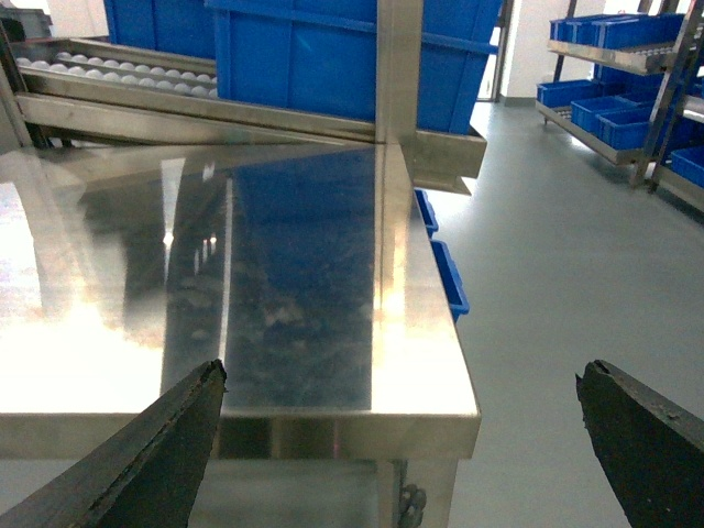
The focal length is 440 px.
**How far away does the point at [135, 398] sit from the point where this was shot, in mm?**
246

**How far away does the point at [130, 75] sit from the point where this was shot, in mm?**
960

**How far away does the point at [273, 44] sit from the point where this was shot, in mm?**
729

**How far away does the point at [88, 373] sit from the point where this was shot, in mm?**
263

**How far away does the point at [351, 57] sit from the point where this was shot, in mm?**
732

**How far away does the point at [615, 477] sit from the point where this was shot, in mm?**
87

